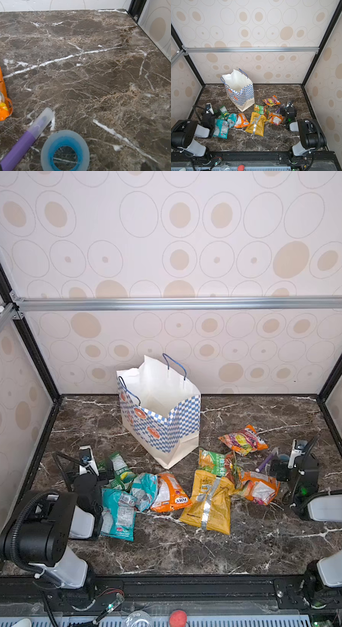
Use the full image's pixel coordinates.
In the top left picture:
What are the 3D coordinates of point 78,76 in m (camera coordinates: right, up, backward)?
(-0.013, 0.013, -0.233)

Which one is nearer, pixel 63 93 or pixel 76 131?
pixel 76 131

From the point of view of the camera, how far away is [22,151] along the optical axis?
0.468 ft

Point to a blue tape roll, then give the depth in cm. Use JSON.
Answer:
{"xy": [65, 158], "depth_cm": 15.4}

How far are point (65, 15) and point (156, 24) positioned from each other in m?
0.248

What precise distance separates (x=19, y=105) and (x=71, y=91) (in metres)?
0.076

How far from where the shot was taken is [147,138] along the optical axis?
0.185m

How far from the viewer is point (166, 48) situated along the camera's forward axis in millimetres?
385

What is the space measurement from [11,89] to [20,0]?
0.277 m

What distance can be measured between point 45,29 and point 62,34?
0.039 metres

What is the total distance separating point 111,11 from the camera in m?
0.399

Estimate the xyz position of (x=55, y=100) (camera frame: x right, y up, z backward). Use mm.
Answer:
(-44, -20, -200)

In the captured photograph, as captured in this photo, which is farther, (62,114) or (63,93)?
(63,93)

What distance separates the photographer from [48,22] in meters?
0.326

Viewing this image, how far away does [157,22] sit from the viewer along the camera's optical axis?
1.329 feet

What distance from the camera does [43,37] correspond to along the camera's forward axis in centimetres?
28.9

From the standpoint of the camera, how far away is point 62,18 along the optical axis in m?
0.346

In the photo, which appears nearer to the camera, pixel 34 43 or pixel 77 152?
pixel 77 152

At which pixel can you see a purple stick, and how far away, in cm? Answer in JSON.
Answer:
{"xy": [22, 148], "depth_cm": 14.2}
